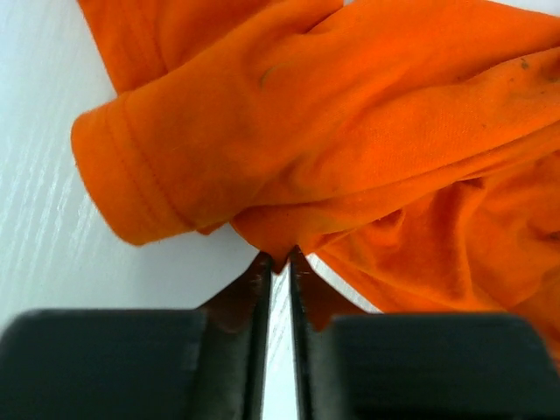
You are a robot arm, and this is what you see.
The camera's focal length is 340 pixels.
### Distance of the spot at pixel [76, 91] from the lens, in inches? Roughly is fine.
5

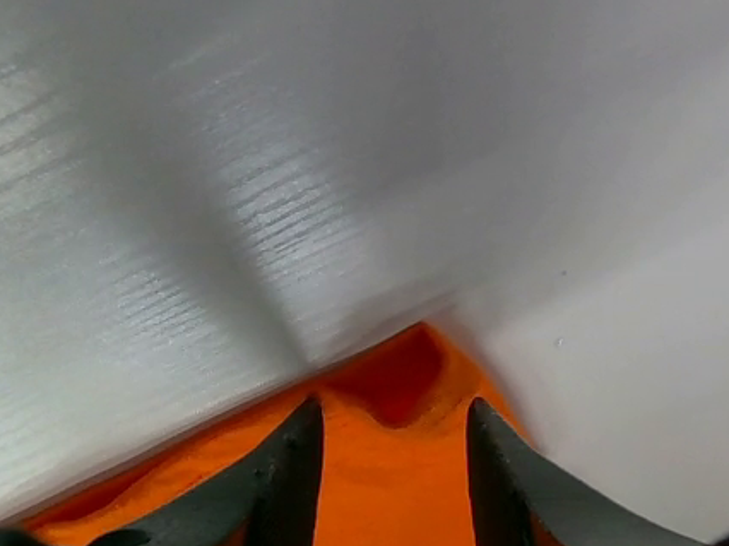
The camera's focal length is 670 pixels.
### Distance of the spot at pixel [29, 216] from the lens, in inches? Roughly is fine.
4

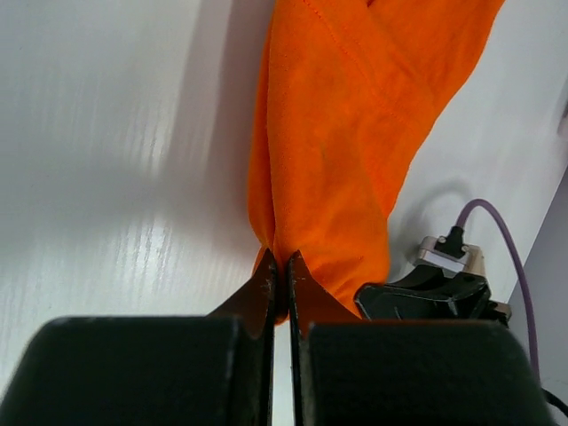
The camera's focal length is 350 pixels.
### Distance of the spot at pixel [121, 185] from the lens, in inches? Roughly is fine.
6

